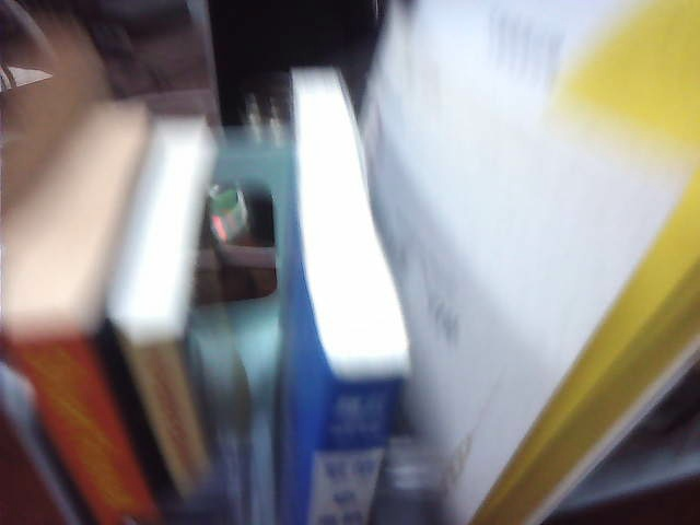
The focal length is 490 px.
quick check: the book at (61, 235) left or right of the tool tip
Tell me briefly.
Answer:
Left, no doubt.
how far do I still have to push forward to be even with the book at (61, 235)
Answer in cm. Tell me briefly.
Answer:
Approximately 6.1 centimetres.
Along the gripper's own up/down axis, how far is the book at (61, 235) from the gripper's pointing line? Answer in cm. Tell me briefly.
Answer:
Just 1.8 centimetres up.
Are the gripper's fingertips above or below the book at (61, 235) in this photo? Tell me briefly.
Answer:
In the photo, the gripper's fingertips are below the book at (61, 235).
